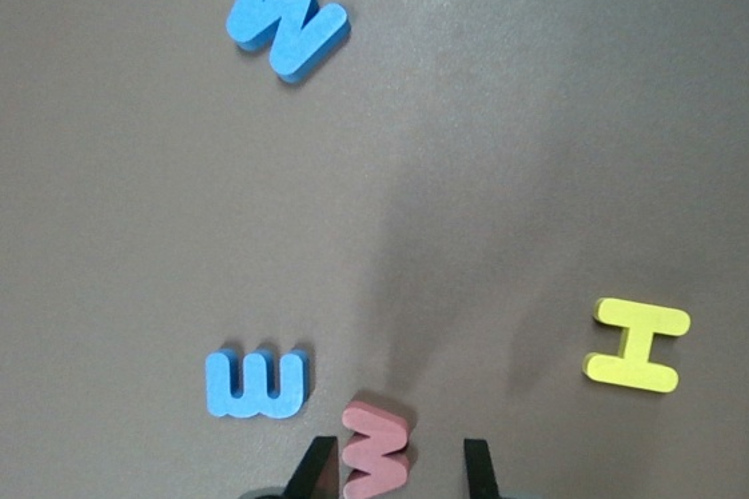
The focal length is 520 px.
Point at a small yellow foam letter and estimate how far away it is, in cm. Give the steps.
Location: (630, 368)
Endpoints: (629, 385), (644, 303)
Apparent span = sqrt((644 - 629)^2 + (385 - 303)^2) = 83 px
Actual span: about 2.9 cm
Distance = focal length * actual span / apparent span = 520 * 2.9 / 83 = 18.2 cm
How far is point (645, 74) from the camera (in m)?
0.18
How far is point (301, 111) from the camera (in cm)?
18.8
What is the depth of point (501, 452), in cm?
19.2
